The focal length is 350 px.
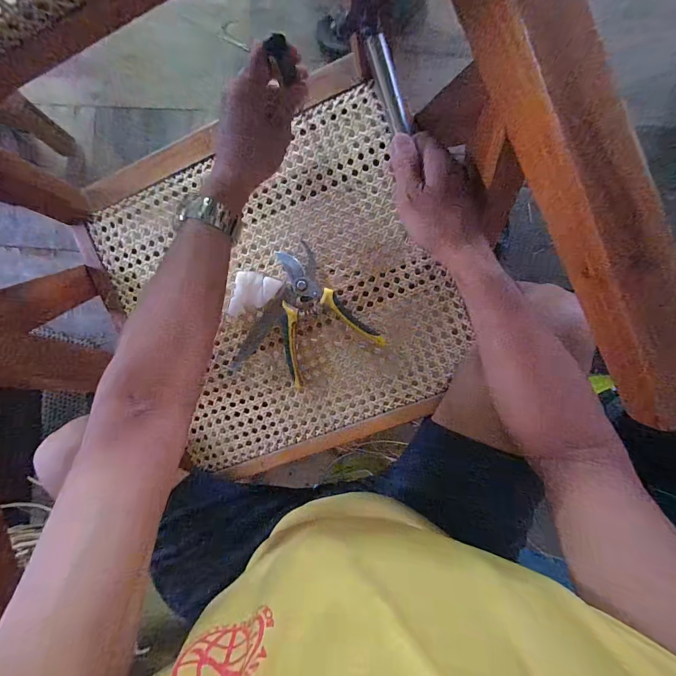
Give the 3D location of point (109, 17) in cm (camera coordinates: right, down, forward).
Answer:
(-19.0, -26.7, 29.3)

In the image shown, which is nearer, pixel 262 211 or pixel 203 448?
pixel 262 211

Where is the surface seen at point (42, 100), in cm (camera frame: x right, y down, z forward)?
(-78.6, -63.1, 93.6)

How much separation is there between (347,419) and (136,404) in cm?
28.5

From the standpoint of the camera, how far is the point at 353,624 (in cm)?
21.9

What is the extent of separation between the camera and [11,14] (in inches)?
10.57

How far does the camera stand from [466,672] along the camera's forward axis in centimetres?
18.8

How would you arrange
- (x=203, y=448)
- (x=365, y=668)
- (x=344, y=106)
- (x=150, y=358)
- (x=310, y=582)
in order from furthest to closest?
1. (x=203, y=448)
2. (x=344, y=106)
3. (x=150, y=358)
4. (x=310, y=582)
5. (x=365, y=668)

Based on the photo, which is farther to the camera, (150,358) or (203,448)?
(203,448)

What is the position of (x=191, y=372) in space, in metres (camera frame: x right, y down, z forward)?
(-0.136, 0.032, 0.326)

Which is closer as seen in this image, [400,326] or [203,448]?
[400,326]

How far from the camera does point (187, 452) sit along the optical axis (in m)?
0.53

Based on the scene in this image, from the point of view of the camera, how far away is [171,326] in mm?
318

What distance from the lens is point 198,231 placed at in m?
0.33

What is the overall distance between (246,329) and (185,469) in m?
0.23

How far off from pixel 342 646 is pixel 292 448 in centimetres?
31.9

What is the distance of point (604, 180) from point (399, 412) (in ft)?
1.17

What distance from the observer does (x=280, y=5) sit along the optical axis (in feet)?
3.02

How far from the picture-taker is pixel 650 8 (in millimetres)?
857

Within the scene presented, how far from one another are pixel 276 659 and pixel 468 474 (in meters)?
0.30

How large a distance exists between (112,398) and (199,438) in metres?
0.27

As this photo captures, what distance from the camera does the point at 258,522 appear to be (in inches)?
22.01

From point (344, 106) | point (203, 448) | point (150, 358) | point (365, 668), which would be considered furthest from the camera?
point (203, 448)
